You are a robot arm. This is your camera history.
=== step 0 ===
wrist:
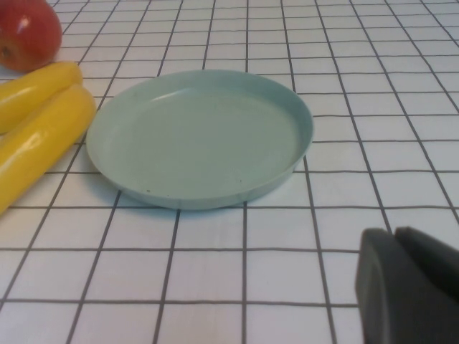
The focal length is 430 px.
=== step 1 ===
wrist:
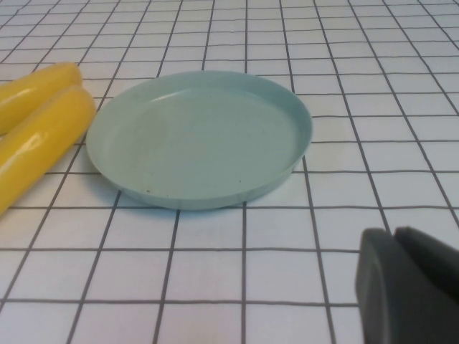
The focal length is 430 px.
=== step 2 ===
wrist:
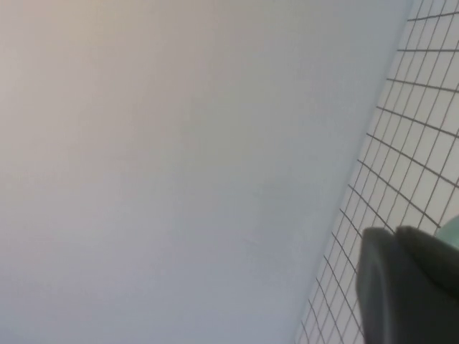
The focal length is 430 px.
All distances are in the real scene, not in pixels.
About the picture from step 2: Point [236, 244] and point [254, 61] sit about 307 millimeters from each other.
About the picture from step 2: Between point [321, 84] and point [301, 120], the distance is 62 millimeters.
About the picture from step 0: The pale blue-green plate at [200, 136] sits 393 millimeters from the camera.
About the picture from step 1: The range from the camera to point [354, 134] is 396 millimeters.
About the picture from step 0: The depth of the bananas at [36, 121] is 337 millimeters.
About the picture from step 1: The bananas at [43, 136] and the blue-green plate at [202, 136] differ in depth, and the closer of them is the bananas.
